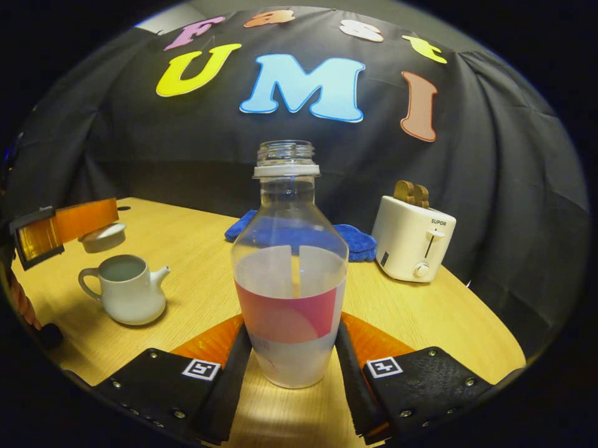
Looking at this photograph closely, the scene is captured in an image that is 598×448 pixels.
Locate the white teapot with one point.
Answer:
(127,292)

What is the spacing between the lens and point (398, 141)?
48.1 cm

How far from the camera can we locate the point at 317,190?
0.551 meters

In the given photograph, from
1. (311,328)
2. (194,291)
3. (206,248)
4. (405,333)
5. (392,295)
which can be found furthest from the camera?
(206,248)

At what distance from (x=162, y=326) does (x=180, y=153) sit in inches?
24.18

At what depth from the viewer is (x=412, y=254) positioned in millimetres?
313

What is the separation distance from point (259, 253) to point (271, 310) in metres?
0.028

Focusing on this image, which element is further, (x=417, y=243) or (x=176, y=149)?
(x=176, y=149)

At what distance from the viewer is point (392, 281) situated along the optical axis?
0.337 metres

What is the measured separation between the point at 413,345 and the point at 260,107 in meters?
0.691

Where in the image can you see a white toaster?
(414, 239)

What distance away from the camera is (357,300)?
0.271 meters

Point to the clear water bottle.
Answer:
(289, 280)

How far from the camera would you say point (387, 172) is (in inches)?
20.18

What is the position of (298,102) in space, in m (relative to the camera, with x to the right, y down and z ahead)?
(0.003, -0.398, 0.475)

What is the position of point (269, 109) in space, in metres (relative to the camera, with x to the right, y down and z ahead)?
(-0.082, -0.380, 0.487)

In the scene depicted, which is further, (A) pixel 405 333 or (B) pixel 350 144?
(B) pixel 350 144

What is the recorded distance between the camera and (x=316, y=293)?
0.075m

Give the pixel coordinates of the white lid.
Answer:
(103,238)

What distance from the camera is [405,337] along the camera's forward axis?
7.32 inches

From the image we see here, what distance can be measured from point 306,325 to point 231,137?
0.600 meters
